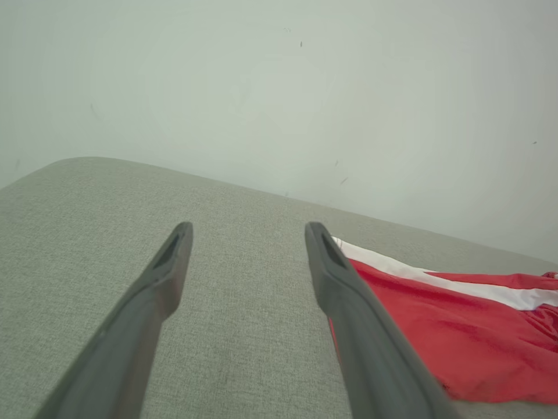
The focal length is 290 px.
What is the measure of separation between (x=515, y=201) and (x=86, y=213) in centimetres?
86.7

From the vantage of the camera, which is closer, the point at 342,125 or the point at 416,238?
the point at 416,238

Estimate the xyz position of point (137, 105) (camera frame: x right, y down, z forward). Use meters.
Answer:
(-0.285, -0.210, 0.532)

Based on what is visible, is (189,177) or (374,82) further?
(374,82)

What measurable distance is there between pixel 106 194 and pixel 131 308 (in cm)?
32.4

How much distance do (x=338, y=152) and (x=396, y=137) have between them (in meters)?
0.119

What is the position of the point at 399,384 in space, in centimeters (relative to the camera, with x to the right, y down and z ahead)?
(2.3, 3.4, 5.8)

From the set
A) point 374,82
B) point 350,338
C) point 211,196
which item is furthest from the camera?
point 374,82

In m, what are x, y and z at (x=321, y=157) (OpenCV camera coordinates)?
(0.088, -0.111, 0.620)

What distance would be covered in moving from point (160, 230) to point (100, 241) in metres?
0.059

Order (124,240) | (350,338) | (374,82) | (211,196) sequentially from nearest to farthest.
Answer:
(350,338)
(124,240)
(211,196)
(374,82)

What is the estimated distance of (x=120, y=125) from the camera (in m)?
0.546

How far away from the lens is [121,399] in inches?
2.03

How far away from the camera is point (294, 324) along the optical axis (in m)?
0.245

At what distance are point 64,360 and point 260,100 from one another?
50.6 cm

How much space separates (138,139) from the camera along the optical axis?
0.564 meters

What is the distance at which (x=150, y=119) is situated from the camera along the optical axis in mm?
547

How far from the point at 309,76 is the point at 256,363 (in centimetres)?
49.6

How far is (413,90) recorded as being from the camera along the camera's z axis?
56.6cm

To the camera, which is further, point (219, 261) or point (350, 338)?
point (219, 261)

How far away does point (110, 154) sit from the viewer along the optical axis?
0.574 meters

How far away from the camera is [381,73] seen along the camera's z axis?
546mm

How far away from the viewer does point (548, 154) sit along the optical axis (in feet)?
2.141
